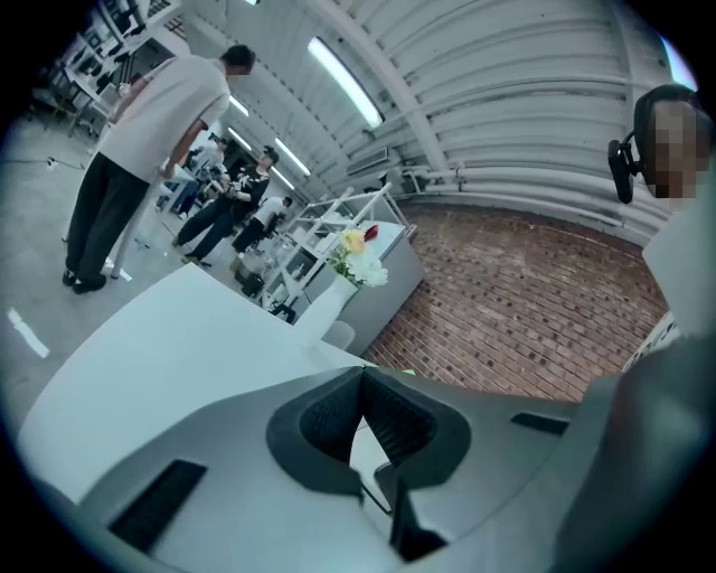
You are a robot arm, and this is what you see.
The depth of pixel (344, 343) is 32 inches.
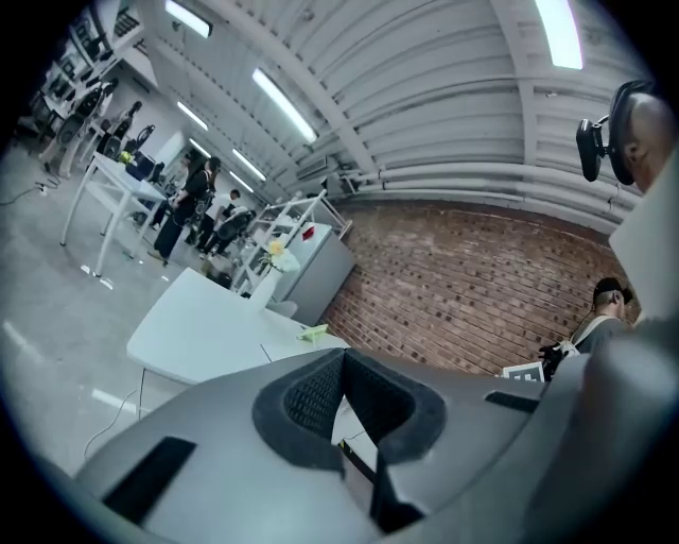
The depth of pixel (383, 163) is 81 inches.
